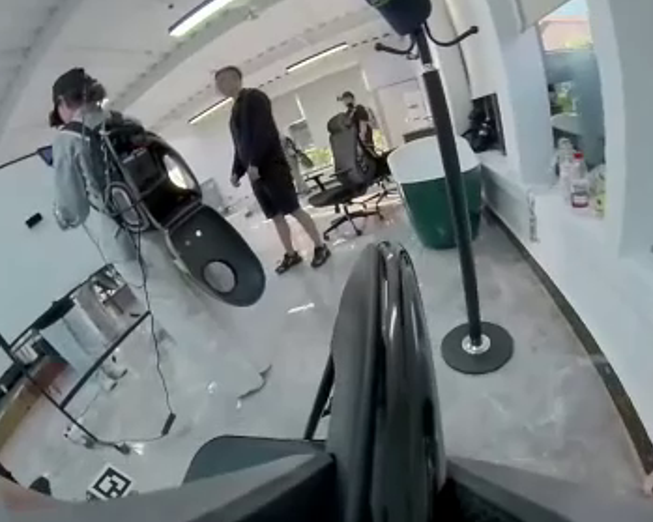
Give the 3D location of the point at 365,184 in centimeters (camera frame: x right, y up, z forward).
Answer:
(40.2, 82.2, 302.3)

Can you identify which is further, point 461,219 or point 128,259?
point 128,259

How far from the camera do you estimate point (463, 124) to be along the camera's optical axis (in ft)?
9.15

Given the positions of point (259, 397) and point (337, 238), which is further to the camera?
point (337, 238)

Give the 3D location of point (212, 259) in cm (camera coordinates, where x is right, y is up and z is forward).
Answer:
(-46.4, 1.7, 115.2)

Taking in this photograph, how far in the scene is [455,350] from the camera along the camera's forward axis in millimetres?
1033

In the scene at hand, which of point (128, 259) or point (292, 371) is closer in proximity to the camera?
point (128, 259)

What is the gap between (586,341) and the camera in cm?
75.0

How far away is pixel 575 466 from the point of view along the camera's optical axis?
457mm

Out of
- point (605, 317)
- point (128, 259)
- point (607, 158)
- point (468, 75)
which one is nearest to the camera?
point (607, 158)

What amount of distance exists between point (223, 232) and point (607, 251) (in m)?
1.39

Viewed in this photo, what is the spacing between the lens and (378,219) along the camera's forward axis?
3.08m

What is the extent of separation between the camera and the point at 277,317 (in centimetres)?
194.0

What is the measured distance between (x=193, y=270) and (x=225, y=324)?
1.072 ft

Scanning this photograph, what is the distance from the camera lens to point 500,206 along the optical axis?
177.8 centimetres

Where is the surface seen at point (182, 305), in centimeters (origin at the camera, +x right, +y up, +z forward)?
(-60.8, -16.9, 114.5)

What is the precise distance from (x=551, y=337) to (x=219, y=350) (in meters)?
1.45

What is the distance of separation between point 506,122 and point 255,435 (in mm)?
2015

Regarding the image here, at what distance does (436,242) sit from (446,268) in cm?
32.2

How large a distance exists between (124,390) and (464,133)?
4.00m

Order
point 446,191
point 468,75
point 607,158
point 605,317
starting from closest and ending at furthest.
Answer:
point 607,158
point 605,317
point 446,191
point 468,75

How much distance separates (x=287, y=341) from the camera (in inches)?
64.20

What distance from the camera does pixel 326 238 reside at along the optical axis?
308.2 cm
